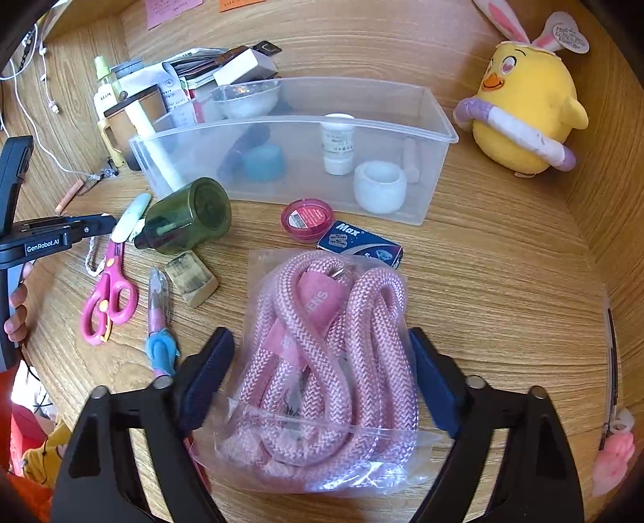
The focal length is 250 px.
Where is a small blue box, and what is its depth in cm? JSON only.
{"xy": [345, 238], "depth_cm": 15.5}
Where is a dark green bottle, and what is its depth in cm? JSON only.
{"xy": [195, 213], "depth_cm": 13.0}
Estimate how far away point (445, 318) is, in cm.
12.5
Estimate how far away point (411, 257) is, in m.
0.153
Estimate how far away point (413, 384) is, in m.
0.084
